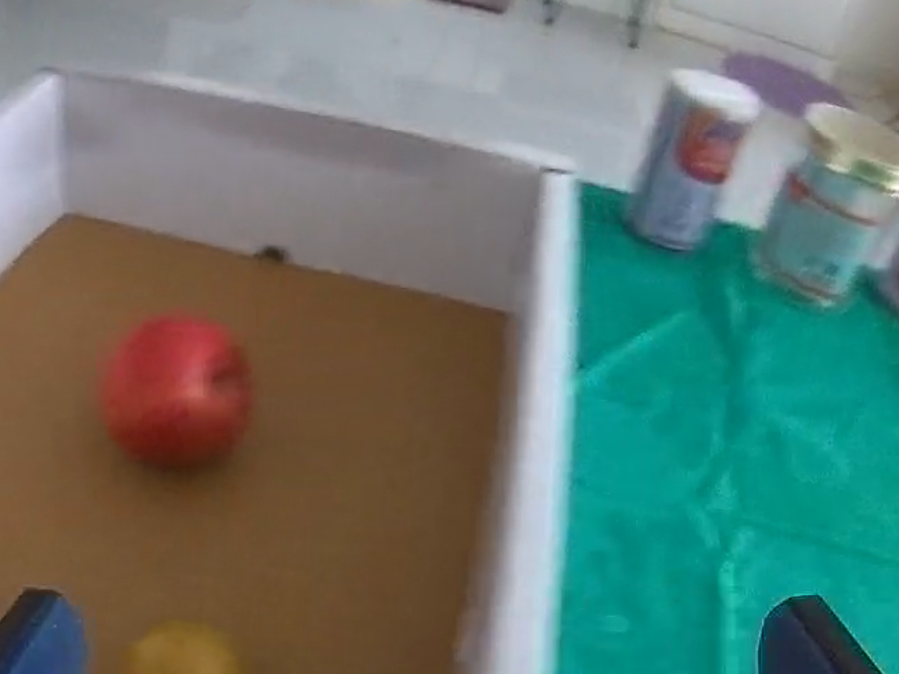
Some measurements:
(1) Would the red apple get closer to the centre if the camera's view shifted right?
(A) no
(B) yes
Solution: A
(2) If the red apple were slid straight up to the top edge of the photo, would it still be in the left half?
(A) yes
(B) no
Solution: A
